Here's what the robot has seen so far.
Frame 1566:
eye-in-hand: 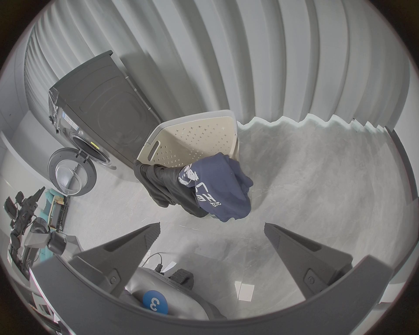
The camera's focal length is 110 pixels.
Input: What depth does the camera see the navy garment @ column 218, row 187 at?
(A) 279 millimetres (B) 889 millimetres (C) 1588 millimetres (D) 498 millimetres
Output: (A) 279 millimetres
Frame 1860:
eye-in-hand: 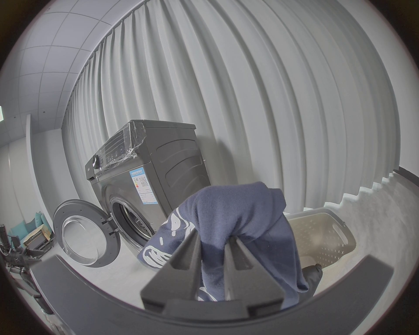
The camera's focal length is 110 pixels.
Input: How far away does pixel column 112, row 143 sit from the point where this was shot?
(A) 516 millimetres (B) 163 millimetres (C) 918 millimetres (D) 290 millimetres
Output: (D) 290 millimetres
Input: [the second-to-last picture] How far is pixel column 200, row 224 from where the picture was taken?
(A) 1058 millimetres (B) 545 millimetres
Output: (B) 545 millimetres
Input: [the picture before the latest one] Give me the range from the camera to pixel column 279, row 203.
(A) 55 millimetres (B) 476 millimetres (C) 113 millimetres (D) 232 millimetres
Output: (B) 476 millimetres
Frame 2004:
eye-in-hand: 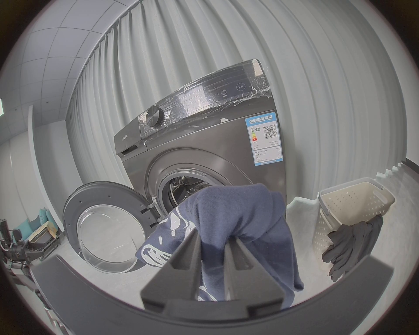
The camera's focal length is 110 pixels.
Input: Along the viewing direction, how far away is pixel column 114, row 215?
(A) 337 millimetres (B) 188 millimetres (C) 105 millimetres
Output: (A) 337 millimetres
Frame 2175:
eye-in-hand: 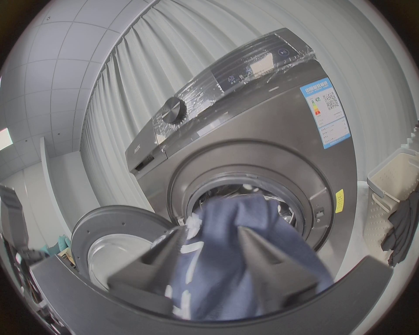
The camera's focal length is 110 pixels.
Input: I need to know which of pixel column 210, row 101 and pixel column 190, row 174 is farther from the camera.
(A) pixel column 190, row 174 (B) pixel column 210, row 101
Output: (A) pixel column 190, row 174
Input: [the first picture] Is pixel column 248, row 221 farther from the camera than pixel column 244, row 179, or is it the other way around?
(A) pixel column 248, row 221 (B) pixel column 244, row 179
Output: (A) pixel column 248, row 221
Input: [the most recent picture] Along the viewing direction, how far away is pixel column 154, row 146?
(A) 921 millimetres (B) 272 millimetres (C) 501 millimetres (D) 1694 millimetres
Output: (B) 272 millimetres
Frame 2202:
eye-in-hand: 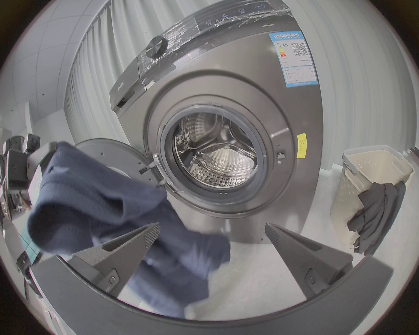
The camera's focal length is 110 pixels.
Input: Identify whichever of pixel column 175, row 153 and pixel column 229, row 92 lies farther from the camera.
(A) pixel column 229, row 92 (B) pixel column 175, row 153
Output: (B) pixel column 175, row 153
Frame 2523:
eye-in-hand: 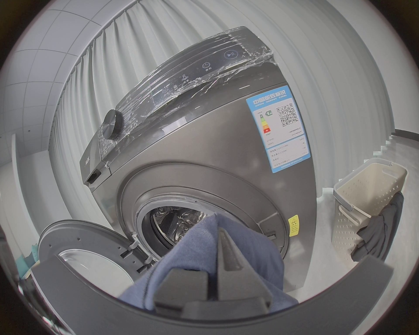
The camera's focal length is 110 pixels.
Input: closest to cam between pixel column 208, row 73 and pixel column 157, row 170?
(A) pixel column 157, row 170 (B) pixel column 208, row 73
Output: (B) pixel column 208, row 73
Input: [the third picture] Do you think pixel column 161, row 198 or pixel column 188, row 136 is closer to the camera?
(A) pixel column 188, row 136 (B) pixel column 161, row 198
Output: (A) pixel column 188, row 136
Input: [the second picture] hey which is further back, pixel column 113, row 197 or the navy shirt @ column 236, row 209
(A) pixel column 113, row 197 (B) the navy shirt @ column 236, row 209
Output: (A) pixel column 113, row 197
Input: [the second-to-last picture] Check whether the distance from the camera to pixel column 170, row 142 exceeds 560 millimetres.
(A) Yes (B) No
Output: (B) No
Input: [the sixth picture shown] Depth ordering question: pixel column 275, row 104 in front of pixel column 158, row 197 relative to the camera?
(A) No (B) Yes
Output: (B) Yes
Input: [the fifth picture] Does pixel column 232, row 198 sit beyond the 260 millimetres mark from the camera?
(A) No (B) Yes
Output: (B) Yes
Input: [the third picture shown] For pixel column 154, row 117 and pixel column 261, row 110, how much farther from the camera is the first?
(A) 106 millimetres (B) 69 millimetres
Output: (B) 69 millimetres
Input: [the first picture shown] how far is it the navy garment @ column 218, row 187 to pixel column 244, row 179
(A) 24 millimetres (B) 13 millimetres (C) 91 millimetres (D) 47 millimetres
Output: (C) 91 millimetres
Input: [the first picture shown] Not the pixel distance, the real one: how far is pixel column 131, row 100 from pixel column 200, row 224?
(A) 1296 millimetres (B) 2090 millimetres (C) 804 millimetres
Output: (C) 804 millimetres
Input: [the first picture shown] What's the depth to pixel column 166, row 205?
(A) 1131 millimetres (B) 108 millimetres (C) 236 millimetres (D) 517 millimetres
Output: (D) 517 millimetres
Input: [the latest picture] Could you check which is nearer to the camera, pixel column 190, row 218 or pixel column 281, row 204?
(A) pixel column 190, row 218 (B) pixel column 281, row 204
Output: (B) pixel column 281, row 204
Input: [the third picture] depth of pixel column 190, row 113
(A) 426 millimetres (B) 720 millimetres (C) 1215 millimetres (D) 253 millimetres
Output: (D) 253 millimetres
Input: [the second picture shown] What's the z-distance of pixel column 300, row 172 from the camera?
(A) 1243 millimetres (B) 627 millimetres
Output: (B) 627 millimetres
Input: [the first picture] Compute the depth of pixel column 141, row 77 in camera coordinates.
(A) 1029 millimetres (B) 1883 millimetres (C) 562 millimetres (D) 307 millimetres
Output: (C) 562 millimetres
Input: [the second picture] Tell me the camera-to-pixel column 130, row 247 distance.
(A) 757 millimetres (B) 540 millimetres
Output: (B) 540 millimetres
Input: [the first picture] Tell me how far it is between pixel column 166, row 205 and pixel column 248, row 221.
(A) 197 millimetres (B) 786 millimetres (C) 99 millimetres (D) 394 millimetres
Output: (D) 394 millimetres
